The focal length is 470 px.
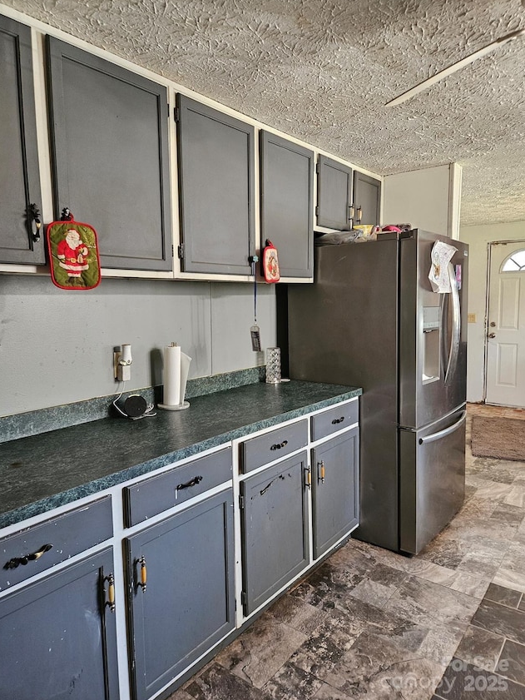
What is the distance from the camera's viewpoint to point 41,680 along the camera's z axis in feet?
4.05

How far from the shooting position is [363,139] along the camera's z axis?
2.67 metres

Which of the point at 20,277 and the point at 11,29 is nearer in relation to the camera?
the point at 11,29

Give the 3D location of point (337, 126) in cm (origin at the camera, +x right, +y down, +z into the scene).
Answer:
(39, -116, 246)

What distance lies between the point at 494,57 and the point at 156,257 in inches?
59.6

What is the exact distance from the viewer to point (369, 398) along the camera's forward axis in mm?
2642

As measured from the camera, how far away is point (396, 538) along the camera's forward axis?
8.58 feet

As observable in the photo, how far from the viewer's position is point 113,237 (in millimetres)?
1758

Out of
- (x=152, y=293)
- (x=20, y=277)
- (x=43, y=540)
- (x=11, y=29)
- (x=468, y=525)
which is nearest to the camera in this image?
(x=43, y=540)

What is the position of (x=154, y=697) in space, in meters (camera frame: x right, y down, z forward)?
(-0.35, 1.14, 1.55)

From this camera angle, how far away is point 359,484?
2.72m

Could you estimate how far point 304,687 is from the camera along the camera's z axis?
172cm

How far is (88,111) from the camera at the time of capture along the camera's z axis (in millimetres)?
1654

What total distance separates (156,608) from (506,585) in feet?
5.80

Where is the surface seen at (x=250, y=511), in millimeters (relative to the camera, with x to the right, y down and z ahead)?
(-50, 648, 1901)

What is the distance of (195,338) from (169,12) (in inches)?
56.0

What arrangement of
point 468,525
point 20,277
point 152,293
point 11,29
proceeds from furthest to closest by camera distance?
point 468,525 → point 152,293 → point 20,277 → point 11,29

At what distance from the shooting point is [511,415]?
5406 mm

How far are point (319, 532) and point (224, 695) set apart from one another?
868 mm

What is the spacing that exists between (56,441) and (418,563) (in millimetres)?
1948

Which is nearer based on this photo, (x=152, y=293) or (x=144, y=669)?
(x=144, y=669)

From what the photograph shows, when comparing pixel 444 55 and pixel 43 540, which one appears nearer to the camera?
pixel 43 540

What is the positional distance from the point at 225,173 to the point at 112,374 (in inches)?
41.5
